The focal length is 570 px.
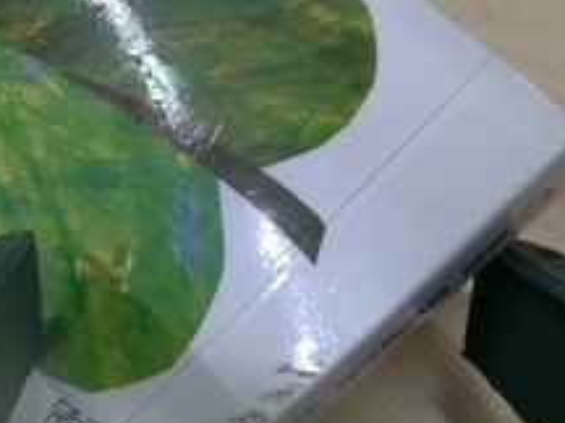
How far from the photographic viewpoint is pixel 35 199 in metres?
0.099

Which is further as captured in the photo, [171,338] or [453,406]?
[453,406]

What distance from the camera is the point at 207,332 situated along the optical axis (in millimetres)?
82

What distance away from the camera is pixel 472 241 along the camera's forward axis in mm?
80

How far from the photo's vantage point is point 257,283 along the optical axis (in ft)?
0.268

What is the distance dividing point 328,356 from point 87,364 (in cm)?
3.8

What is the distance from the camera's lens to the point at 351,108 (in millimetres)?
88

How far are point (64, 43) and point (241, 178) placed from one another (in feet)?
0.141

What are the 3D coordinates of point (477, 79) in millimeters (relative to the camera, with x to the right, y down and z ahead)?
(28, -19, 87)

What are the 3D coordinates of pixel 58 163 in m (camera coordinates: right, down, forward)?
(-0.040, -0.009, 0.098)

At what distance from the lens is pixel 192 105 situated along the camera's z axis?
0.092 m

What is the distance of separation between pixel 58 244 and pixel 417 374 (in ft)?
0.255

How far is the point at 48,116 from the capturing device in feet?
0.317

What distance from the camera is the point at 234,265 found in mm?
83

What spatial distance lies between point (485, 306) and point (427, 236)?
21 mm

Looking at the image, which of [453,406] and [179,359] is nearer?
[179,359]

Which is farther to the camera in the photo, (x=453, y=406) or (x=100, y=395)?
(x=453, y=406)

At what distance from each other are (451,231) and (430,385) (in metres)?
0.054

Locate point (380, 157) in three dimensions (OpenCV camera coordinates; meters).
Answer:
(0.014, -0.008, 0.084)

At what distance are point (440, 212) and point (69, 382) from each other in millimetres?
62

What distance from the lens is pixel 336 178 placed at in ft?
0.276
